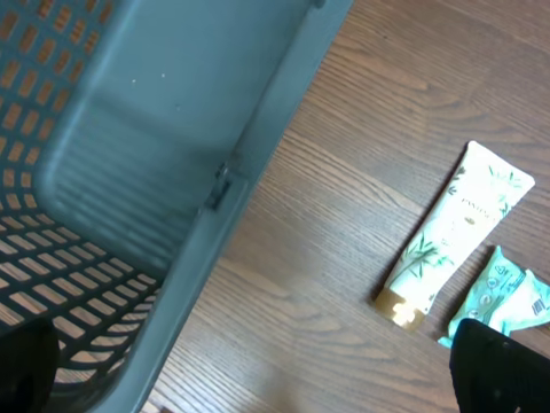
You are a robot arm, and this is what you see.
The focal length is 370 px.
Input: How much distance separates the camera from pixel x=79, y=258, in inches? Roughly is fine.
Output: 14 in.
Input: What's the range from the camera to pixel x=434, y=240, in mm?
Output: 394 mm.
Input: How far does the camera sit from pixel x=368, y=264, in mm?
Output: 429 mm.
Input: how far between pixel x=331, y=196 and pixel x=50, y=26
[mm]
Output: 338 mm.
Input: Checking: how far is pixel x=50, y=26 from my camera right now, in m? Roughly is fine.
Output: 0.35 m.
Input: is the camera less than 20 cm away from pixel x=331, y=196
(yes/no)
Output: No.
